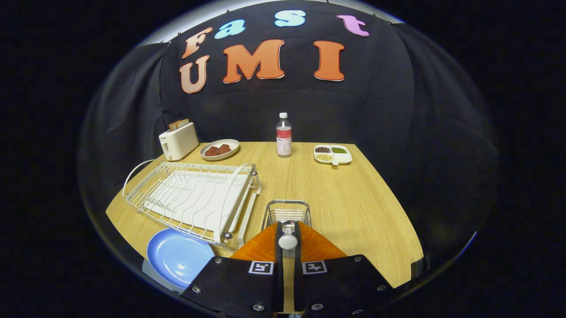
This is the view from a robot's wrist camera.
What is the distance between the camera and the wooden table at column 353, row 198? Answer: 340 millimetres
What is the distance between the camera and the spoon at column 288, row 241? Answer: 93 millimetres
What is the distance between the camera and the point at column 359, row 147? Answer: 708 millimetres
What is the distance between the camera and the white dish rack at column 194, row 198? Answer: 335 millimetres
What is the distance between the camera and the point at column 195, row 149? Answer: 641 millimetres
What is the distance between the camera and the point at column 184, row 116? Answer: 731 millimetres
